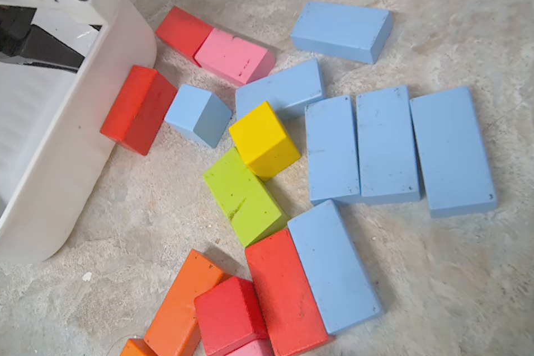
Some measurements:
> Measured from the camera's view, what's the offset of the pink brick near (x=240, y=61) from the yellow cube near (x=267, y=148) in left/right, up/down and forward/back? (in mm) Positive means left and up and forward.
(+16, +63, +54)
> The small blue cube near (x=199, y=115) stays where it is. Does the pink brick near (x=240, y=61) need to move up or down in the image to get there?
down
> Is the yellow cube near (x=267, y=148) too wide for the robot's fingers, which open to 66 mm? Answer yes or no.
No
